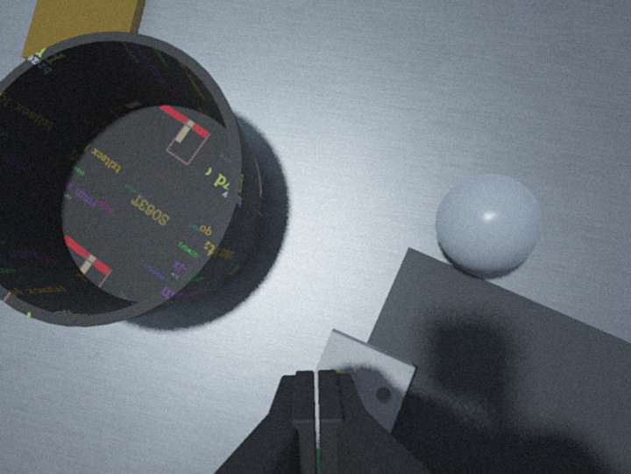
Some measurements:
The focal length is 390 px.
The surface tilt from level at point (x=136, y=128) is 0 degrees.
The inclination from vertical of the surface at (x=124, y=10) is 90 degrees.
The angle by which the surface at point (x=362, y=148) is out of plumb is 90 degrees.
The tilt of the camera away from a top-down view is 10 degrees.
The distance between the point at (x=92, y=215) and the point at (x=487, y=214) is 7.7 in.
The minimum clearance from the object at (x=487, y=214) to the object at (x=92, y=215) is 3.2 in.
